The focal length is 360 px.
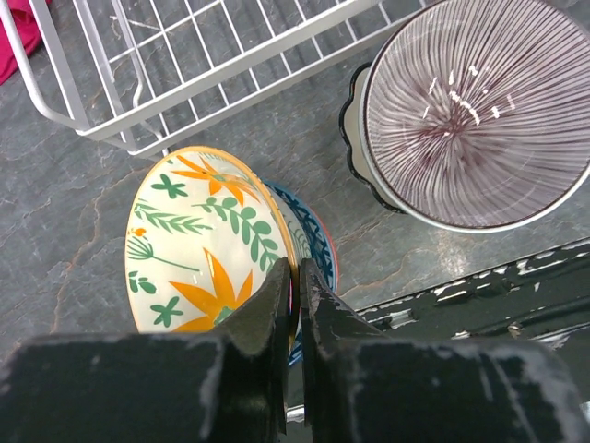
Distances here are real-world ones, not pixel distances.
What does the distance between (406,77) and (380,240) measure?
0.14 metres

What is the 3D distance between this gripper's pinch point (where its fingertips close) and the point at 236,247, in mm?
54

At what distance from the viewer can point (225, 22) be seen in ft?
1.06

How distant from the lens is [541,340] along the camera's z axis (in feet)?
0.90

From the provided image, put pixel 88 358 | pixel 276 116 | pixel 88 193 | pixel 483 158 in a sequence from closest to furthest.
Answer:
pixel 88 358, pixel 483 158, pixel 276 116, pixel 88 193

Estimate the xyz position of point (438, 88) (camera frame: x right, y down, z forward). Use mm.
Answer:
(81, -78, 210)

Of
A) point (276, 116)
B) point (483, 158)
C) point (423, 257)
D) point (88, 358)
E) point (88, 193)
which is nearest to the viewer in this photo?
point (88, 358)

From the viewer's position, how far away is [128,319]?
32.8 centimetres

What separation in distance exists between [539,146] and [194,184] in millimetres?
185

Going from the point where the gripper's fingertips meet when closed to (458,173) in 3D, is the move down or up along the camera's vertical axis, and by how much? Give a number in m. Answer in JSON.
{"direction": "up", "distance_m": 0.048}

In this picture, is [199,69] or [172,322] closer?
[172,322]

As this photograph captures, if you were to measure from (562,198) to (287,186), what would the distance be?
196 mm

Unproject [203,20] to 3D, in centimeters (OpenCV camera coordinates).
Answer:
(-8.9, -18.2, 32.5)

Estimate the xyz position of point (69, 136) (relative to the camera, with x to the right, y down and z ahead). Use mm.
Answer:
(-223, -82, 343)

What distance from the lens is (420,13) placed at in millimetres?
172

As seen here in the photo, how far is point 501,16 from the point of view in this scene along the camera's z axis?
0.583 feet

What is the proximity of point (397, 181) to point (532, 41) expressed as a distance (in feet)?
0.32

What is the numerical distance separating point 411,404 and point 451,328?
28.7 cm

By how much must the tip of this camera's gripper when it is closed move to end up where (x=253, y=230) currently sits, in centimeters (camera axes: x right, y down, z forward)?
(-2.2, -1.4, 3.7)

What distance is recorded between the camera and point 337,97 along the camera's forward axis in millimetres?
305

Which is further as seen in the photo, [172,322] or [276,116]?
[276,116]

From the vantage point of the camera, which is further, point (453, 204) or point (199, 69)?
point (199, 69)

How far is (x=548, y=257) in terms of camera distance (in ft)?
0.90

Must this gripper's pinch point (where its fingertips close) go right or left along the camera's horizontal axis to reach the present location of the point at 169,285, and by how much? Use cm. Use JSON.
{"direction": "left", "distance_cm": 7.0}

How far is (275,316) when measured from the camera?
0.292 feet

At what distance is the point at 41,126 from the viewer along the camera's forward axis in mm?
349
